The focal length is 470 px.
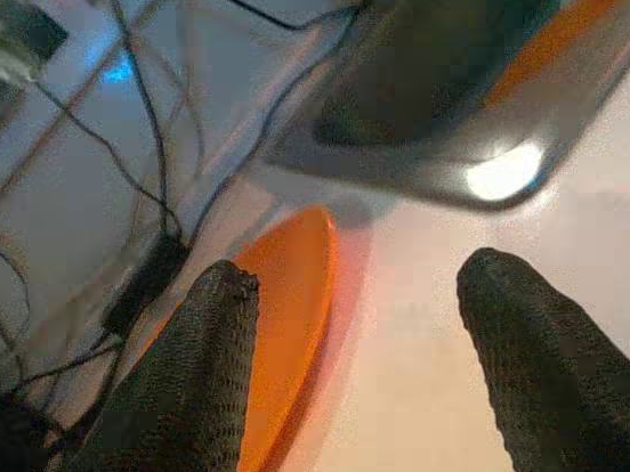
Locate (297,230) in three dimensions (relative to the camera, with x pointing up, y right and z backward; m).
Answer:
(0.003, -0.012, -0.319)

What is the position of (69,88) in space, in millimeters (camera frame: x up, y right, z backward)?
(164, -273, -525)

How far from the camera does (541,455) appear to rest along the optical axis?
69mm

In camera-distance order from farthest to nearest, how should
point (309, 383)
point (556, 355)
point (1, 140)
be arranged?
point (1, 140) > point (309, 383) > point (556, 355)

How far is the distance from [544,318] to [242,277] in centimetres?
5.7

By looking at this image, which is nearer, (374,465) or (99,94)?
(374,465)

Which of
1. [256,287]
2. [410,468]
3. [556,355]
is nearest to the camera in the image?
[556,355]

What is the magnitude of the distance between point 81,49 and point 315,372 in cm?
47.7

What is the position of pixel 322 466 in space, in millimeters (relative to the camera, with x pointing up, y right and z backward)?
(-96, 3, -190)

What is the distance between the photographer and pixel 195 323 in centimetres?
7.7

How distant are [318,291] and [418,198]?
0.074 m

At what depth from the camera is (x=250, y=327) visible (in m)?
0.096

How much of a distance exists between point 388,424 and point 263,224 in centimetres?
28.4

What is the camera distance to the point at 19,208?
542 mm

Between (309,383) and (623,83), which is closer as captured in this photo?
(623,83)

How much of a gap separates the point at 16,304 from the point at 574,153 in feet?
2.029

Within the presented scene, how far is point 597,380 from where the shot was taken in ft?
0.200

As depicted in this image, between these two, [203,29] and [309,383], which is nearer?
[309,383]

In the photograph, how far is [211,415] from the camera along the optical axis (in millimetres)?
69

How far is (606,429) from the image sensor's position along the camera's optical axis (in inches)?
2.21

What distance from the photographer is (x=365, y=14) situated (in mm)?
620

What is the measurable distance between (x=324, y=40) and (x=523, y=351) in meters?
0.611

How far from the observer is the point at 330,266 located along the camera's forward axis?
25.7cm
